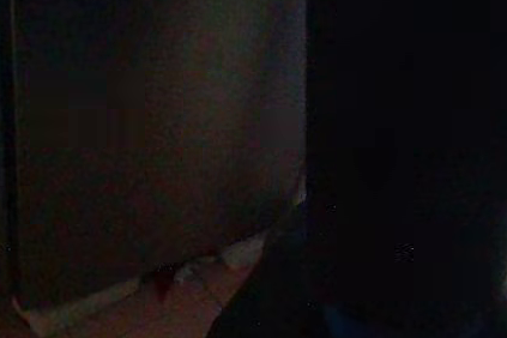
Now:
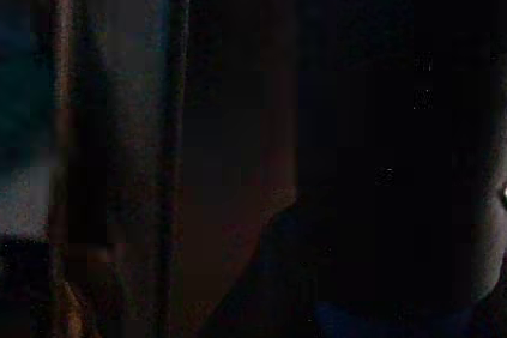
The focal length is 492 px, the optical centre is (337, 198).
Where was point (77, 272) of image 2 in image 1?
out of view
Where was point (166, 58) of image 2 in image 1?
out of view
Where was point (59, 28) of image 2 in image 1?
out of view
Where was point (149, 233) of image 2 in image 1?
out of view
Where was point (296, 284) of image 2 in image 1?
on the gripper
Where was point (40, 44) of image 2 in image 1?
out of view
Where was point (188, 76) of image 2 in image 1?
out of view
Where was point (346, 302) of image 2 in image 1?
on the gripper
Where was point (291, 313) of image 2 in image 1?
on the gripper
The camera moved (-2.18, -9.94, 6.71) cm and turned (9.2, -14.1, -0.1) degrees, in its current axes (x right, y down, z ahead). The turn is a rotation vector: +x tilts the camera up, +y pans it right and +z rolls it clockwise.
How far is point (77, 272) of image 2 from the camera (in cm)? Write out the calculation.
In image 1: out of view, so can't triangulate
Depth ≈ 85.6 cm
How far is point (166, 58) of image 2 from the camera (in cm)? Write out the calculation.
In image 1: out of view, so can't triangulate
Depth ≈ 46.7 cm
